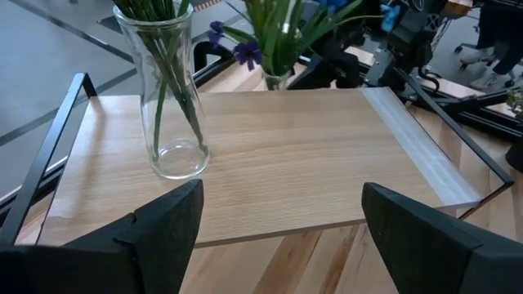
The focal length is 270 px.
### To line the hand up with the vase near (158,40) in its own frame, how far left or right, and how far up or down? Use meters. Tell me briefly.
It's 0.075m left and 0.063m up in the gripper's frame.

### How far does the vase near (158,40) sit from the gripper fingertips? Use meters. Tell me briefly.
Measured from the fingertips, the vase near (158,40) is 0.126m away.

